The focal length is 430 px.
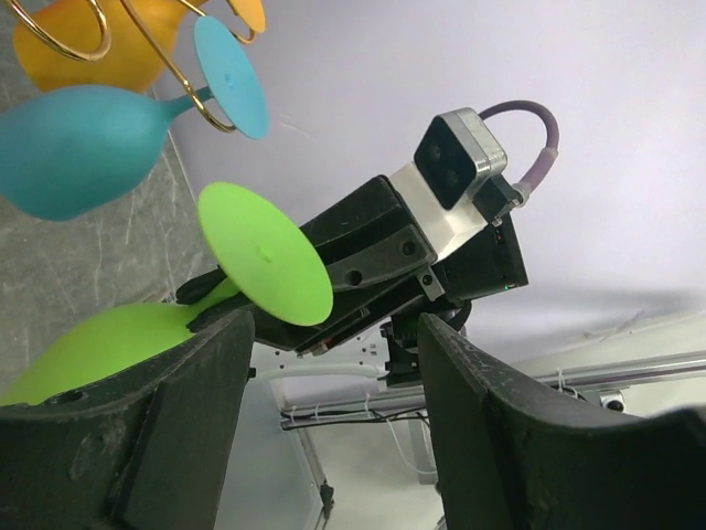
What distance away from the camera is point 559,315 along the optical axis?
31.93 inches

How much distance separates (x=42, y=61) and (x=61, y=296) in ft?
0.92

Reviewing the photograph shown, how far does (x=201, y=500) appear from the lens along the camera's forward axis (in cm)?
10.6

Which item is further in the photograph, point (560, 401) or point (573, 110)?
point (573, 110)

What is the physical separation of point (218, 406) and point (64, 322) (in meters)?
0.47

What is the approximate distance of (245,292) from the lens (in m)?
0.16

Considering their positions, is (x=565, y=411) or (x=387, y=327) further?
(x=387, y=327)

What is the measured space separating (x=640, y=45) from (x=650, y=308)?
17.93 inches

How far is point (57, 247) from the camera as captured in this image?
0.50 m

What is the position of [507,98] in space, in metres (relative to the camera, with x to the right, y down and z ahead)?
(0.253, -0.273, 0.694)

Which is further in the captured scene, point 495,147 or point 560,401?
point 495,147

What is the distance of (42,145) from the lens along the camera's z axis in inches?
10.19

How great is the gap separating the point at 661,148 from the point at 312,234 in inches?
28.61

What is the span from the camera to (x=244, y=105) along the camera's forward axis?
26.9cm

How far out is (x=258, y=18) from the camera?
0.32 metres

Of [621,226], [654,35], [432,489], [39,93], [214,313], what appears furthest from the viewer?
[432,489]

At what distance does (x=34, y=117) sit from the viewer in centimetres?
26.0

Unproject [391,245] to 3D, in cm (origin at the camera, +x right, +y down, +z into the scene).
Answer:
(2.0, -1.1, 22.4)

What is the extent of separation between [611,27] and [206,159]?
70.1cm

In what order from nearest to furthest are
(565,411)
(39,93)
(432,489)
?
(565,411)
(39,93)
(432,489)

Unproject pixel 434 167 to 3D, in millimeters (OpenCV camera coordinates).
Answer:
(46, -56, 240)

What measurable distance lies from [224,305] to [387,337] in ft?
1.44

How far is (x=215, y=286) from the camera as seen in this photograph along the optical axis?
195mm
